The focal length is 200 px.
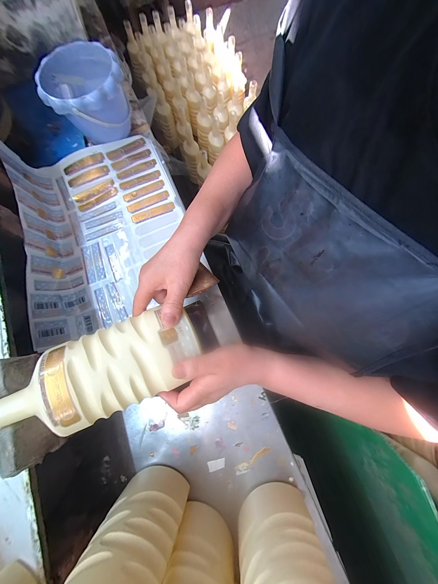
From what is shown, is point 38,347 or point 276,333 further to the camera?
point 38,347

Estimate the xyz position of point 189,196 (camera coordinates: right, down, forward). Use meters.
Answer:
(-0.155, -0.507, 1.066)

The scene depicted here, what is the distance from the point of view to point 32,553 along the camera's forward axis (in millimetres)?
209

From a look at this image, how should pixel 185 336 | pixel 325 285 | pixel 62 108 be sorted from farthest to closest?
1. pixel 62 108
2. pixel 185 336
3. pixel 325 285

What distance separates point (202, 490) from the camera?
1.041 ft

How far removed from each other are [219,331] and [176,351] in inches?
5.44

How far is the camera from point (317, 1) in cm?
14.7

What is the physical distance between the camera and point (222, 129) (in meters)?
0.928

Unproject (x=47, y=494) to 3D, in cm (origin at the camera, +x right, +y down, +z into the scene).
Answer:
(-25.7, 30.2, 30.1)

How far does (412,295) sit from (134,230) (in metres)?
0.436

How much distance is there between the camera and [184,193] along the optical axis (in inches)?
41.04

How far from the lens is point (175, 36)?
1140mm

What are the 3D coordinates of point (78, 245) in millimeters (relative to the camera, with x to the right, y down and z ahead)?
(-291, -97, 416)

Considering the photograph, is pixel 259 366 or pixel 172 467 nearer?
pixel 259 366

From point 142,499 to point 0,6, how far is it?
2.935 feet

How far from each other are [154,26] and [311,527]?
6.221 ft

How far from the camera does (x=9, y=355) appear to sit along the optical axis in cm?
25.1

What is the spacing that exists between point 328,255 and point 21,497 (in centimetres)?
41.1

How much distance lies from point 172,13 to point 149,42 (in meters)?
0.192

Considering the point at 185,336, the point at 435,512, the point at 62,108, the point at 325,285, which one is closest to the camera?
the point at 325,285

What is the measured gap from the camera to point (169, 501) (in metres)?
0.267

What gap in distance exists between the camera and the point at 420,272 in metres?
0.150
